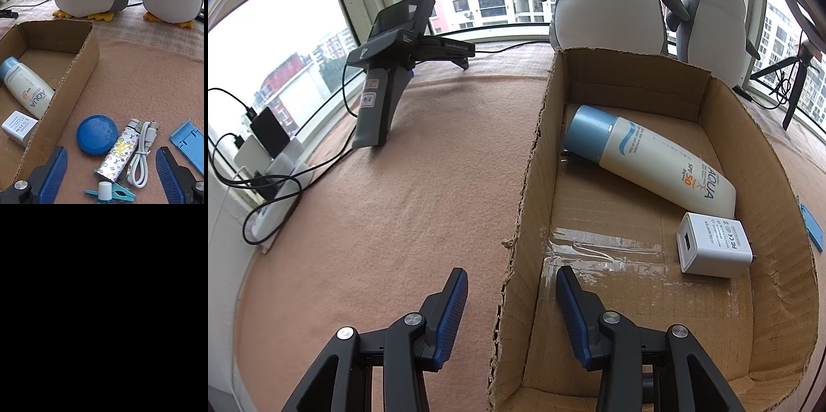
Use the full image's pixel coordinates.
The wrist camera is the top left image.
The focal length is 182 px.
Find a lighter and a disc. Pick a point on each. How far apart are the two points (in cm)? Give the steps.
Lighter: at (120, 151), depth ≈ 19.1 cm
Disc: at (97, 134), depth ≈ 20.9 cm
Difference in the image plane ≈ 3.1 cm
Depth difference = 20.9 - 19.1 = 1.8 cm
Distance = √(difference in the image plane² + depth difference²) = √(3.1² + 1.8²) = 3.6 cm
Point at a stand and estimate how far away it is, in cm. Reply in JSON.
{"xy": [198, 150], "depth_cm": 19.4}
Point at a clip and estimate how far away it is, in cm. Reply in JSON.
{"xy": [123, 192], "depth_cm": 17.6}
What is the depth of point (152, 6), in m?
0.313
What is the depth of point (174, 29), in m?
0.323
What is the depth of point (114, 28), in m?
0.337
